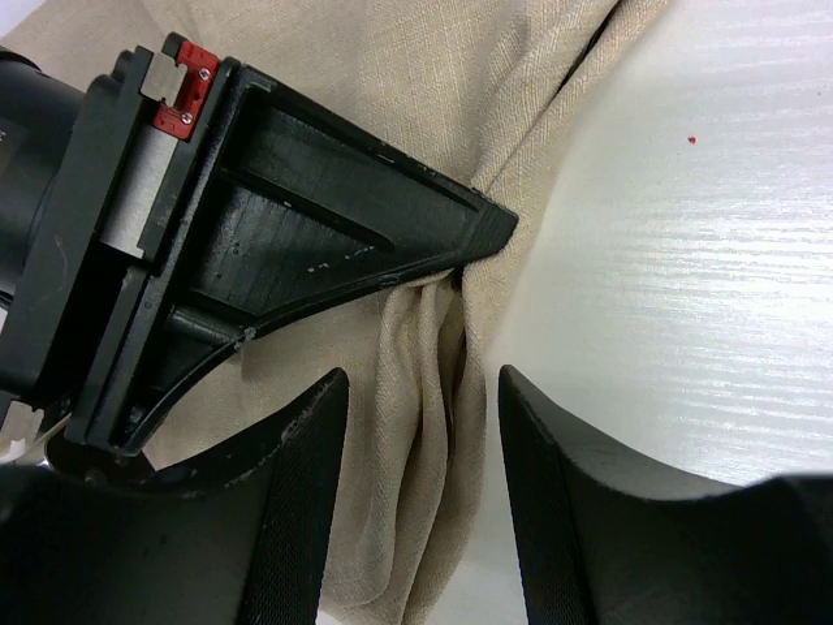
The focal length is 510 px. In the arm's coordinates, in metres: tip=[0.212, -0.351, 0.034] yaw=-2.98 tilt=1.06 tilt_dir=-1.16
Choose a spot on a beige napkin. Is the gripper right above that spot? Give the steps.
Beige napkin: pixel (475, 85)
Spot straight below the gripper: (437, 378)
Error right in the picture ≈ 0.014 m
Error up in the picture ≈ 0.099 m
Picture right, in the arm's axes = (cos(yaw), sin(yaw)) = (cos(-2.98), sin(-2.98)) = (-0.987, -0.161)
Picture up, in the arm's axes = (-sin(yaw), cos(yaw)) = (0.161, -0.987)
Move = error right × picture right + error up × picture up = 0.014 × (-0.987, -0.161) + 0.099 × (0.161, -0.987) = (0.002, -0.100) m
Target = tip + move = (0.212, -0.351) + (0.002, -0.100) = (0.214, -0.451) m
Length of the move = √(0.002² + (-0.100)²) = 0.100 m
Lined up (within 0.02 m)? 0.100 ≥ 0.02, so no
